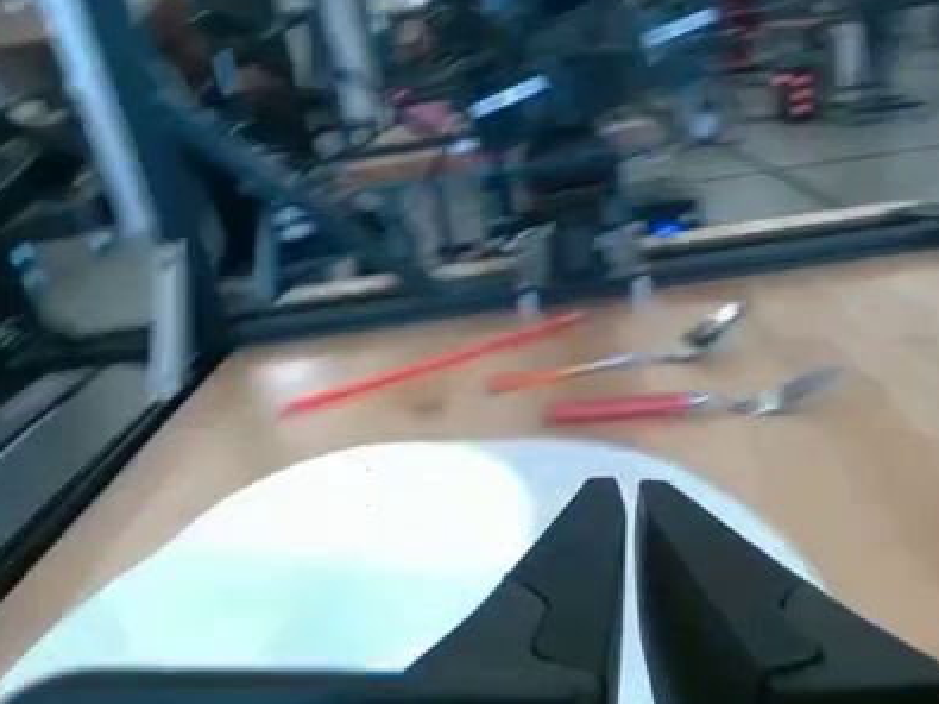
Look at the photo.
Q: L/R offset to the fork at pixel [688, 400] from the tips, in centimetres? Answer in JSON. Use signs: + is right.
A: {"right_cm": 7.7}
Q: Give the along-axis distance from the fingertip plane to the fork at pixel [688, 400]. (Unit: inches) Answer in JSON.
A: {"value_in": 15.1}
